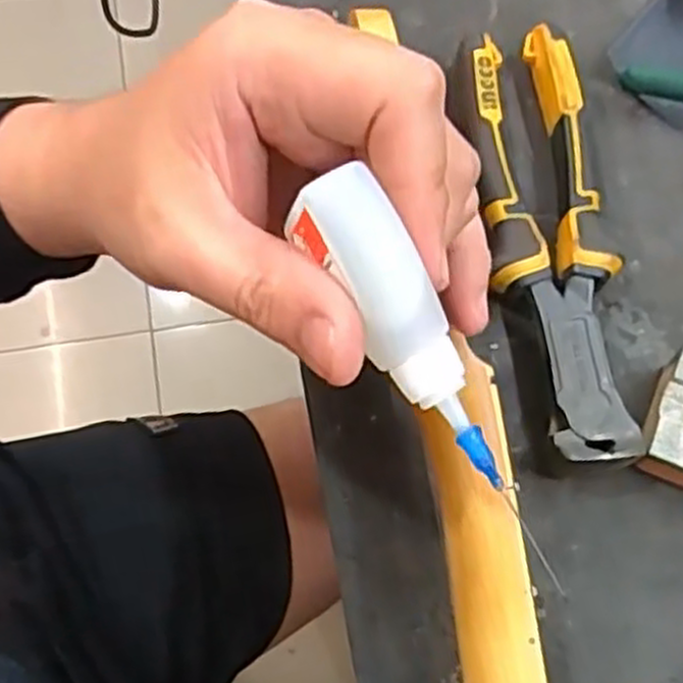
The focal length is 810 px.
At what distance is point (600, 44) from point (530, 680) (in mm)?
313

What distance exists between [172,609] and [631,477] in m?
0.28

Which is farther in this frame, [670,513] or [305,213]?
[670,513]

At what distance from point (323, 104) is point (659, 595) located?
231 millimetres

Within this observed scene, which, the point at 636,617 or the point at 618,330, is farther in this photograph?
the point at 618,330

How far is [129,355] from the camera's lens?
3.942 feet

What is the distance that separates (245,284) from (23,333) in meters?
1.05

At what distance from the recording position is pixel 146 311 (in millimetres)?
1187

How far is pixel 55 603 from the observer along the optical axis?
455 mm

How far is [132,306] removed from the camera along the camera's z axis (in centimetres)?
118.5

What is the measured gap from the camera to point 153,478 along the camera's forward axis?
0.52 m

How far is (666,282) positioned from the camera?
364 mm

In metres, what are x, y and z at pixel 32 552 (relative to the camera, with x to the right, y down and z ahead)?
(-0.175, 0.121, 0.457)

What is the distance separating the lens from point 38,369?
47.06 inches

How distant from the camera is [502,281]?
0.34 m

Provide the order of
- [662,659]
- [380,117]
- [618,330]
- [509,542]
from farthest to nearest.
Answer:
1. [618,330]
2. [662,659]
3. [509,542]
4. [380,117]

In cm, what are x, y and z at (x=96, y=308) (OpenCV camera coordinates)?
(-34.6, -4.1, 118.1)

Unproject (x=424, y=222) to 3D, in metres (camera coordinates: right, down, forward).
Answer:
(0.022, -0.029, 0.212)

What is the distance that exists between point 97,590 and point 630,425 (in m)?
0.31

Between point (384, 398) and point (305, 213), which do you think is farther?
point (384, 398)

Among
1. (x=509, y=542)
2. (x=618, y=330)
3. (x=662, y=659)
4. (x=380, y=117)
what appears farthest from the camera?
(x=618, y=330)

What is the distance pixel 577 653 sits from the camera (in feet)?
1.00

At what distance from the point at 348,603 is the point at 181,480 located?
22.2 centimetres
